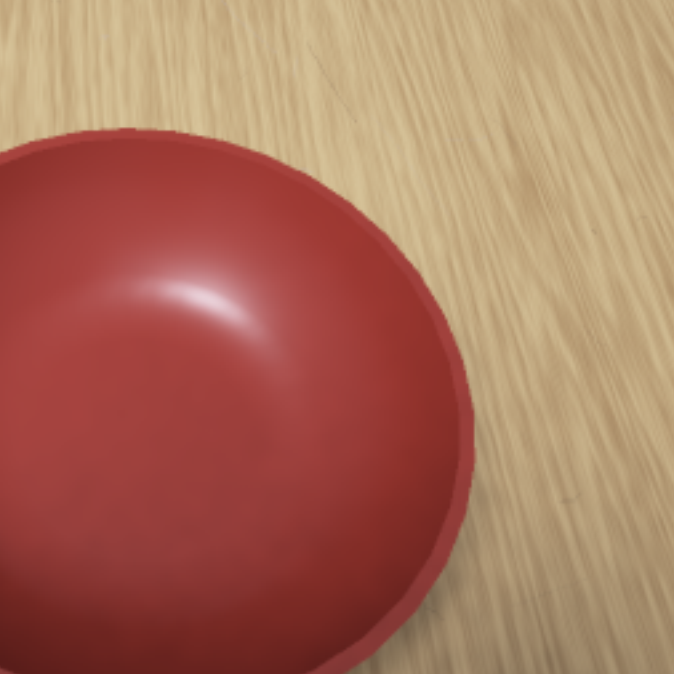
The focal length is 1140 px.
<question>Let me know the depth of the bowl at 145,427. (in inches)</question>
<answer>The estimated depth of the bowl at 145,427 from the camera is 9.7 inches.</answer>
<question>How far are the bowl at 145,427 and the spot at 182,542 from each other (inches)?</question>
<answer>The distance of the bowl at 145,427 from the spot at 182,542 is about 1.0 inches.</answer>
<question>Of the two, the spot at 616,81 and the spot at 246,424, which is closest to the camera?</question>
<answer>Between the spot at 616,81 and the spot at 246,424, the one that comes first in depth is the spot at 246,424.</answer>
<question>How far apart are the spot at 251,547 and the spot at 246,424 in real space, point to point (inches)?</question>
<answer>Between the spot at 251,547 and the spot at 246,424, the distance is 1.1 inches.</answer>
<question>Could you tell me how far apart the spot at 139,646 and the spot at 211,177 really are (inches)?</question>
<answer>The Euclidean distance from the spot at 139,646 to the spot at 211,177 measures 4.0 inches.</answer>
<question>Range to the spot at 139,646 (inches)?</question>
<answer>The camera sees the spot at 139,646 at a depth of 8.5 inches.</answer>
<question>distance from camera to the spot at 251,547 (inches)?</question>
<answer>The distance from the camera to the spot at 251,547 is 9.4 inches.</answer>
